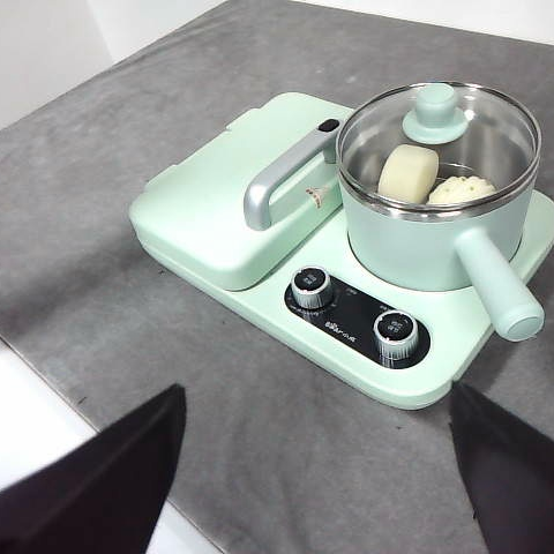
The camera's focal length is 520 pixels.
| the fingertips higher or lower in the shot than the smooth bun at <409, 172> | lower |
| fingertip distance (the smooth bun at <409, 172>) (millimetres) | 332 |
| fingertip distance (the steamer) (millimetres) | 280 |
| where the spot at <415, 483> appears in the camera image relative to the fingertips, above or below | below |
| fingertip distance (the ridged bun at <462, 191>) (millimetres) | 316 |
